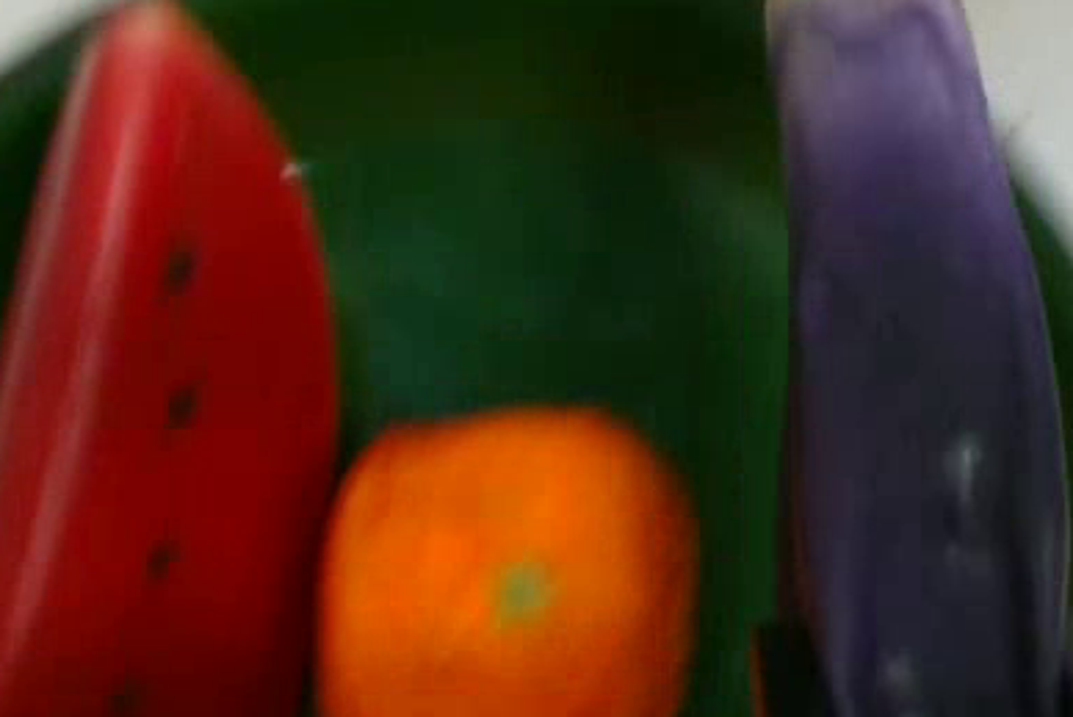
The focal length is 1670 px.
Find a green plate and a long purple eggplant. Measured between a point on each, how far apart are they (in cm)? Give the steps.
Green plate: pixel (524, 109), depth ≈ 26.8 cm
Long purple eggplant: pixel (922, 449), depth ≈ 17.3 cm
Difference across the image ≈ 7.6 cm
Depth difference = 26.8 - 17.3 = 9.5 cm
Total distance = sqrt(difference across the image^2 + depth difference^2) = sqrt(7.6^2 + 9.5^2) = 12.2 cm
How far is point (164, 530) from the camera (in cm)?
22.0
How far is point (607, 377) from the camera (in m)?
0.278
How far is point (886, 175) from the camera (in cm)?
18.3
